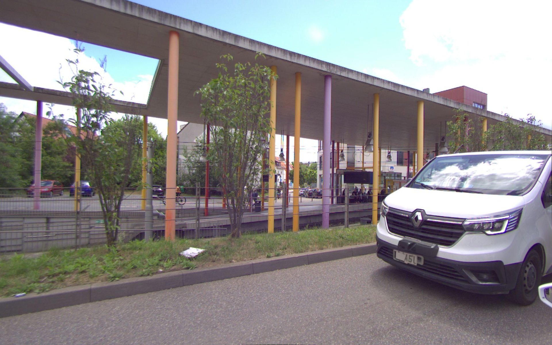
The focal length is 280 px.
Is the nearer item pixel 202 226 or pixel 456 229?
pixel 456 229

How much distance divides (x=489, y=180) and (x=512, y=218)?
7.68 feet

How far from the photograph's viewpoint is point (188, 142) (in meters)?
38.1

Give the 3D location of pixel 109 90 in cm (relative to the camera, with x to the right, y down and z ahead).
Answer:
(-266, -127, 447)

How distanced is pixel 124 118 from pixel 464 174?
630 cm

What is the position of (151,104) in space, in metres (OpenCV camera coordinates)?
(-7.57, -4.05, 16.93)

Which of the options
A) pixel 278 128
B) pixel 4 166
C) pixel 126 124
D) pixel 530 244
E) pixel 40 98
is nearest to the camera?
pixel 530 244

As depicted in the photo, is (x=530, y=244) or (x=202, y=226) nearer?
(x=530, y=244)

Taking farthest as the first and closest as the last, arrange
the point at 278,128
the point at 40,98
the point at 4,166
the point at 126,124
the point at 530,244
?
the point at 4,166
the point at 278,128
the point at 40,98
the point at 126,124
the point at 530,244

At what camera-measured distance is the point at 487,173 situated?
18.3ft

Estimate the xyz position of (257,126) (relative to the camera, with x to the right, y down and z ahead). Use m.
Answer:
(-0.38, -0.85, 5.13)

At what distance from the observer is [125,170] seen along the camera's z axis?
14.0 ft

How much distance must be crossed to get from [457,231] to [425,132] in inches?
825

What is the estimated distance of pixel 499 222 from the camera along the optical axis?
355 cm

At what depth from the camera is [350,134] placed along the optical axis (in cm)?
2456

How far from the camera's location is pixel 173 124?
838cm

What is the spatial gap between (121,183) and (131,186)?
19cm

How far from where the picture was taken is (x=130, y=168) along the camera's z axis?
15.7 ft

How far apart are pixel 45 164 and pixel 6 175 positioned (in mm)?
9045

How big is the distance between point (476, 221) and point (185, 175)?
111ft

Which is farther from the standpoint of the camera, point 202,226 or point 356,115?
point 202,226

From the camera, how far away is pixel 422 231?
4.20 meters

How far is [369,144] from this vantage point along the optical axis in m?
14.7
